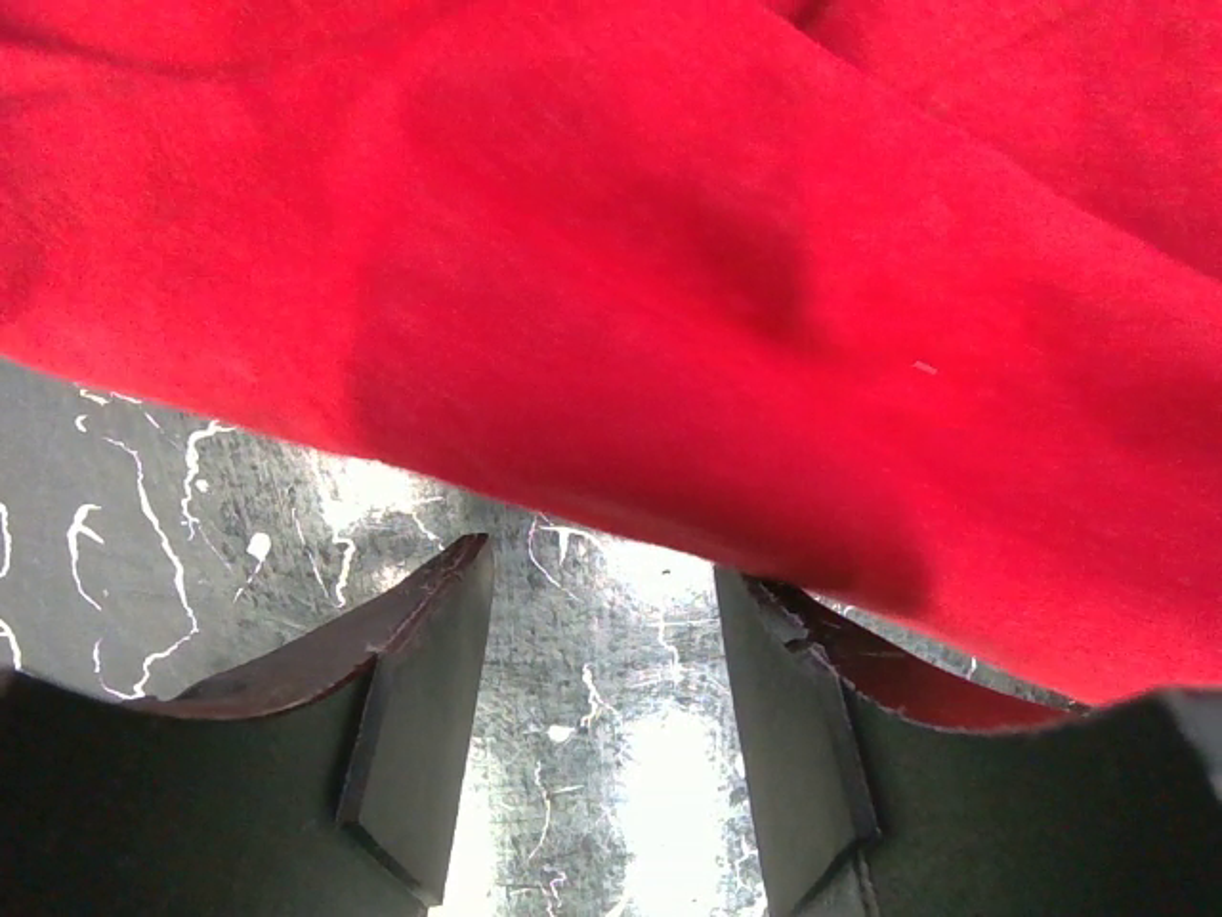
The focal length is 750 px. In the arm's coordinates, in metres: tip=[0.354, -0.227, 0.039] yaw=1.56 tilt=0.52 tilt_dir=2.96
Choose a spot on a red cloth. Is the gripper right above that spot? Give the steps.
Red cloth: pixel (833, 297)
Spot straight below the gripper: (600, 541)
Offset right in the image ~ 0.042 m
Offset up in the image ~ 0.051 m
Image right, in the arm's axes = (cos(yaw), sin(yaw)) = (cos(1.56), sin(1.56)) = (0.011, 1.000)
Image up, in the arm's axes = (-sin(yaw), cos(yaw)) = (-1.000, 0.011)
Move = offset right * image right + offset up * image up = 0.042 * (0.011, 1.000) + 0.051 * (-1.000, 0.011) = (-0.051, 0.043) m
Target = tip + move = (0.354, -0.227) + (-0.051, 0.043) = (0.303, -0.184) m
Distance to move = sqrt((-0.051)**2 + 0.043**2) = 0.067 m
Lined up (within 0.02 m)? 0.067 >= 0.02, so no
